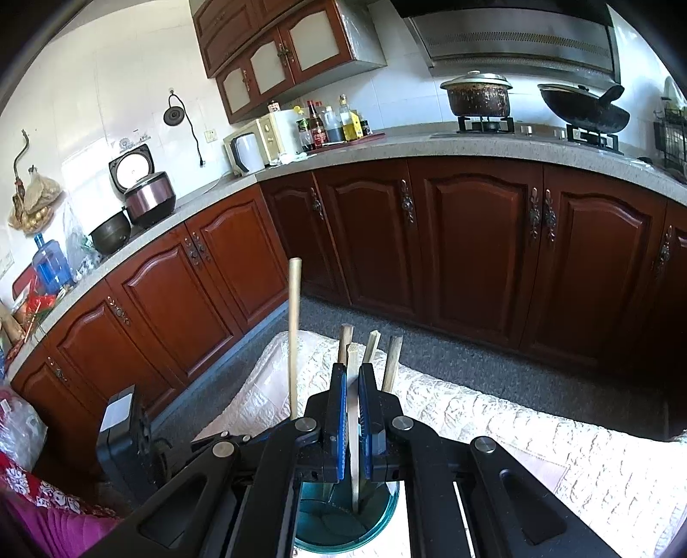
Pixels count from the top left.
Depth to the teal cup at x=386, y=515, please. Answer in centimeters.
15.3 centimeters
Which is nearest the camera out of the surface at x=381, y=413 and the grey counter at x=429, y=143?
the surface at x=381, y=413
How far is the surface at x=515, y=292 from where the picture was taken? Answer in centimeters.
72.3 centimeters
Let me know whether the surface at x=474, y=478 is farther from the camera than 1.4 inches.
yes
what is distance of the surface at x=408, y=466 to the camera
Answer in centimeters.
6.4 centimeters
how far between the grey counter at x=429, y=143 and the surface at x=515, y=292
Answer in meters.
0.521 meters
